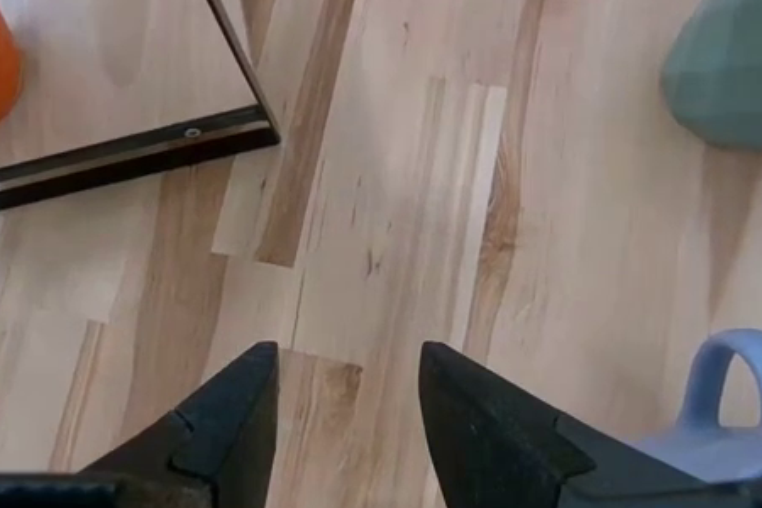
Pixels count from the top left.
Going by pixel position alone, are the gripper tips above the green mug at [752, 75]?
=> no
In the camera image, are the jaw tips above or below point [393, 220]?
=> below
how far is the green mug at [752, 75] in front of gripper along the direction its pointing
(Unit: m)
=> 0.127
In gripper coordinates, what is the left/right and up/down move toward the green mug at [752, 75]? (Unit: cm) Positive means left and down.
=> (-16.2, -5.5)
